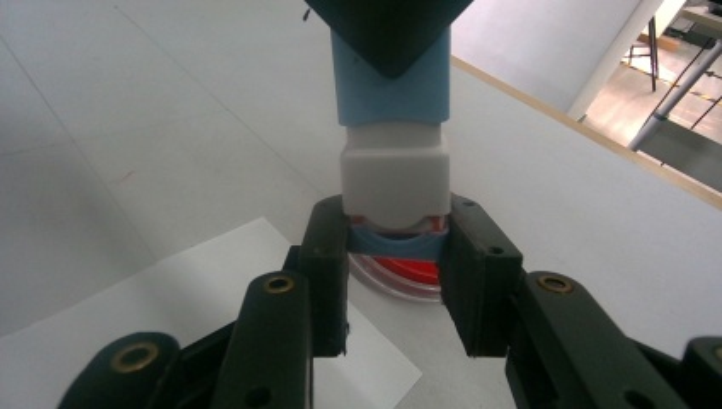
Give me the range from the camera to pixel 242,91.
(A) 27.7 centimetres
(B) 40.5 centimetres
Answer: (A) 27.7 centimetres
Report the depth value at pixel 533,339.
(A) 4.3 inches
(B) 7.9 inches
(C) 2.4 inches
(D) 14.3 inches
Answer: (C) 2.4 inches
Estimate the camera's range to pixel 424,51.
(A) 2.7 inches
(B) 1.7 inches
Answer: (A) 2.7 inches
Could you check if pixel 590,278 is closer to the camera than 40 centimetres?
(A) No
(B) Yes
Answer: (B) Yes
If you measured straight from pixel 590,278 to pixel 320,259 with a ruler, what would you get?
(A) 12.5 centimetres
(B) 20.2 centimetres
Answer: (B) 20.2 centimetres
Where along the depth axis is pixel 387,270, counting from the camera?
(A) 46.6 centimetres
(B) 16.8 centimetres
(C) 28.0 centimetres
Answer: (B) 16.8 centimetres
